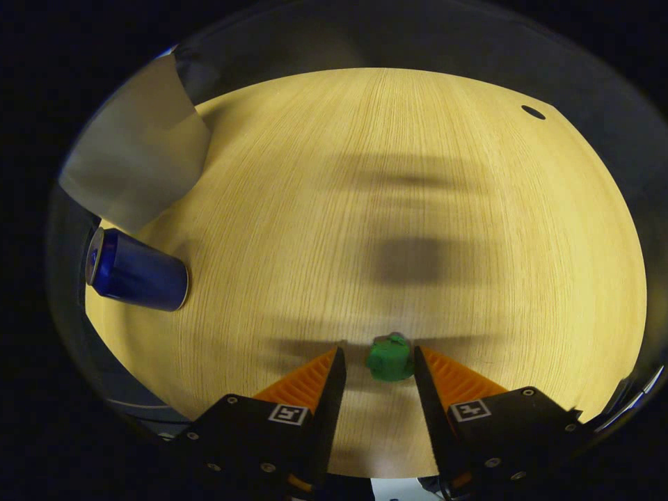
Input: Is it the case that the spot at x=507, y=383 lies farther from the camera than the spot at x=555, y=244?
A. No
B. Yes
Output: A.
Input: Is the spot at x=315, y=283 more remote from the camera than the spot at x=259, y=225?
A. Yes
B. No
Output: B.
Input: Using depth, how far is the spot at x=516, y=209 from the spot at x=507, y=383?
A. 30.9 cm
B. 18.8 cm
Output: B.
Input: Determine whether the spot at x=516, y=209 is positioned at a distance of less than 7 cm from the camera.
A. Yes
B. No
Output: B.
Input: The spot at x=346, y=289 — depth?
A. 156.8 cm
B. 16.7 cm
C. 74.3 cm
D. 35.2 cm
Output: B.
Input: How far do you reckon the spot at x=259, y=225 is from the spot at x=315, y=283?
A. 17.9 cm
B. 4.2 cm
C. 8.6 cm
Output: C.
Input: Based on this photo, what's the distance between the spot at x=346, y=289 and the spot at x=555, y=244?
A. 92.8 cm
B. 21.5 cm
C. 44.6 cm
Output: B.
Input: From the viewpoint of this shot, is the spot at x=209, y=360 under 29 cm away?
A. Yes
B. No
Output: A.
